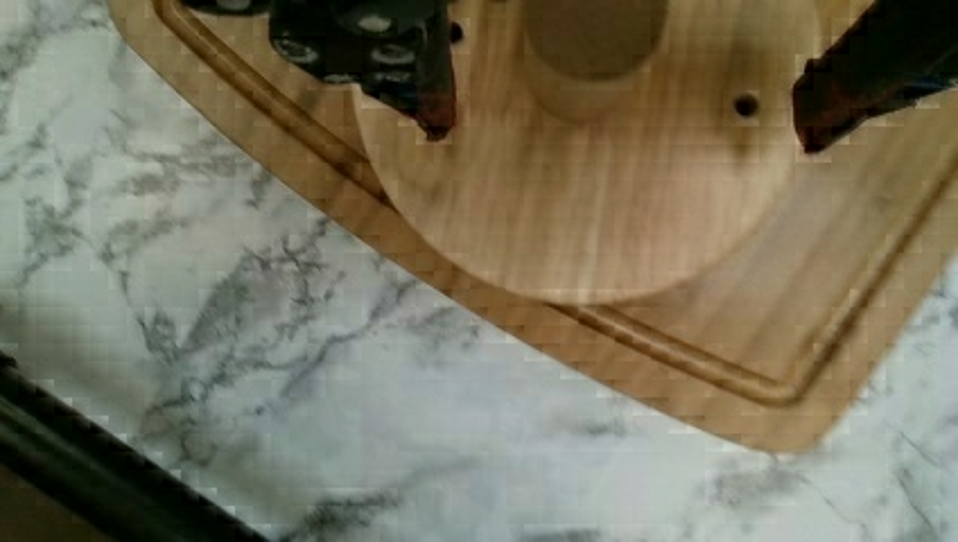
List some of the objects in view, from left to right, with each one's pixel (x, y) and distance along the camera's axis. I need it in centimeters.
1. round wooden board: [649, 195], 21.1 cm
2. wooden cutting board: [767, 348], 24.1 cm

